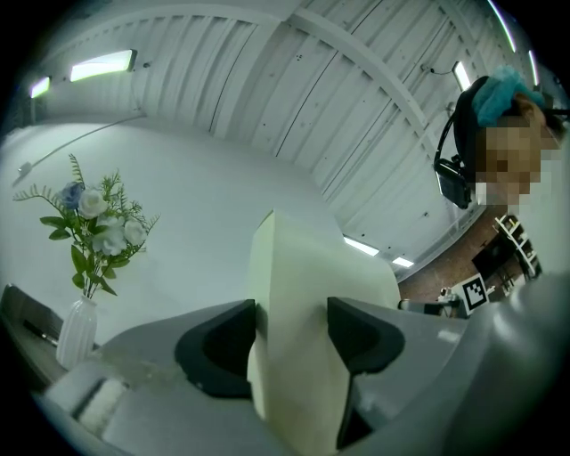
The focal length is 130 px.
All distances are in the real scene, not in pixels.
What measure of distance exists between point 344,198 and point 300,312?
1911 millimetres

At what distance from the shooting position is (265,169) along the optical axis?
0.913 metres

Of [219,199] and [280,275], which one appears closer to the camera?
[280,275]

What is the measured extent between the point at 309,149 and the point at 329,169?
0.342 m

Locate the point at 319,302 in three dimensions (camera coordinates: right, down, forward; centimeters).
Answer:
(2.2, 5.3, 9.3)

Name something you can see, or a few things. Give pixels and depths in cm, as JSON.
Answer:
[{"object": "cream-coloured flat rigid panel", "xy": [311, 285], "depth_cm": 9.6}]

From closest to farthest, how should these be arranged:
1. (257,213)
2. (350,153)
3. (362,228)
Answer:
(257,213), (350,153), (362,228)

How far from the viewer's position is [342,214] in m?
1.965

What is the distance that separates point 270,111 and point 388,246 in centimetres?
339.4

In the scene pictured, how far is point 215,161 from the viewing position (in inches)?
26.62

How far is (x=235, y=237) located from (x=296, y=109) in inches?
52.50

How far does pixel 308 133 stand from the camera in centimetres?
117.2

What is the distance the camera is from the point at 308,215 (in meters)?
0.738

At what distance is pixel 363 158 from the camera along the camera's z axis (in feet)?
4.535

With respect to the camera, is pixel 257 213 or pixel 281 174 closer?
pixel 257 213

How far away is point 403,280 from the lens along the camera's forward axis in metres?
3.710

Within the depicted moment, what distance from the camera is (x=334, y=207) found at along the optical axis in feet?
6.135

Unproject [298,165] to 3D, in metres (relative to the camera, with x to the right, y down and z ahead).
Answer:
(0.103, -0.749, 1.404)
